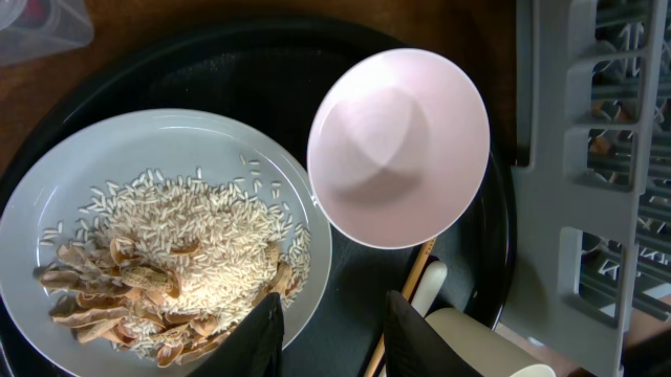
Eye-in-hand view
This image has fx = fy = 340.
Prompt: How far off are the gripper fingertips from the shallow black tray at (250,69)?
(1) 284 mm
(2) 168 mm
Response: 2

Prompt: In this image, how far are the gripper's fingertips from the white plate at (171,140)?
(1) 157 mm
(2) 96 mm
Response: 1

